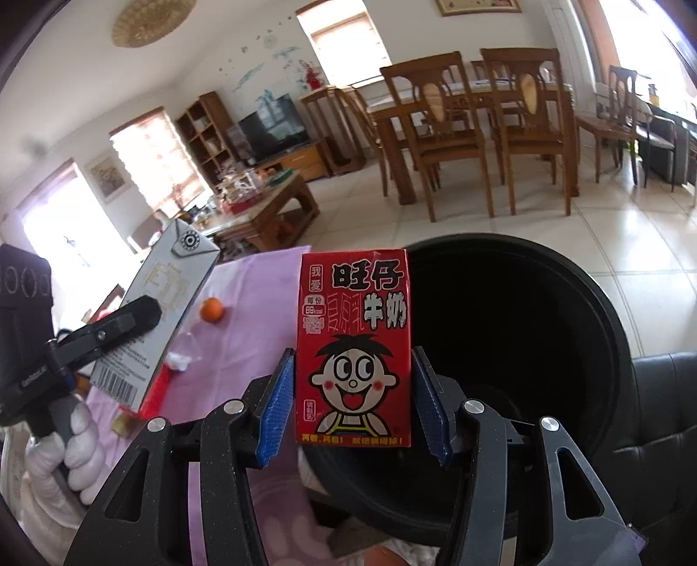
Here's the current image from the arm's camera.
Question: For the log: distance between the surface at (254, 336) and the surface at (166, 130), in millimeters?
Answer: 4758

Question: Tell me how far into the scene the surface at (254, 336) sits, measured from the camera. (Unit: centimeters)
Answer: 29.5

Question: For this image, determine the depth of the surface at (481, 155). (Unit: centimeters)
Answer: 127.3

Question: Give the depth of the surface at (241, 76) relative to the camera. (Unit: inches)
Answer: 108.8

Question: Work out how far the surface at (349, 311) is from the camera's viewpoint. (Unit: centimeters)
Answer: 11.6

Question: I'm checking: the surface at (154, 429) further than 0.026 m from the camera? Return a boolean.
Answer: true

